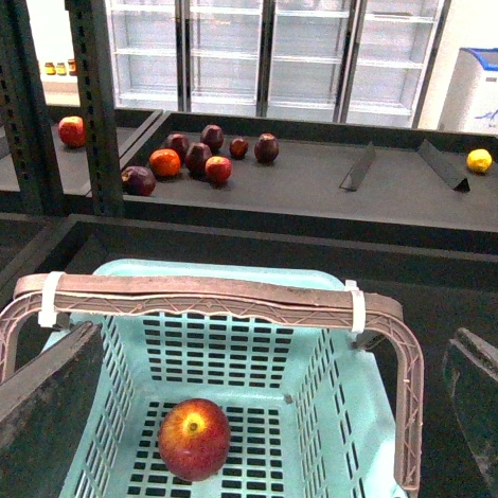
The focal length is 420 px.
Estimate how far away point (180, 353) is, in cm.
53.2
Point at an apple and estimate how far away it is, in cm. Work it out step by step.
Location: (195, 439)
Opposite edges: (158, 440), (230, 440)
Span in pixels = 230 − 158 = 72 px
Actual span ≈ 7.6 cm
Distance = focal length × actual span ÷ span in pixels = 420 × 7.6 ÷ 72 = 44.3 cm
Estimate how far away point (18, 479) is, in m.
0.07
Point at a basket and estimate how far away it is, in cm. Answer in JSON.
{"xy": [362, 414], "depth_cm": 33.4}
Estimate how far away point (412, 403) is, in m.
0.26
